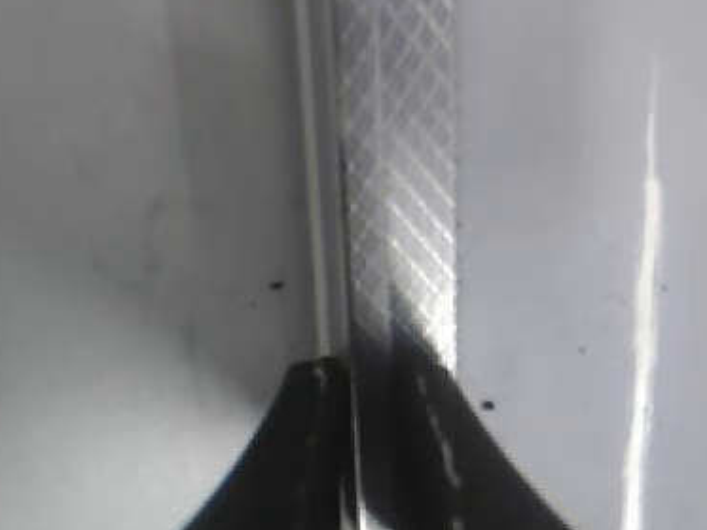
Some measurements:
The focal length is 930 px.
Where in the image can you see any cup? No cup in view, so I can't say.
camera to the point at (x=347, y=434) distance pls 11.5 centimetres
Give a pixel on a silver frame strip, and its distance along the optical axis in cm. (x=393, y=50), 10.2 centimetres
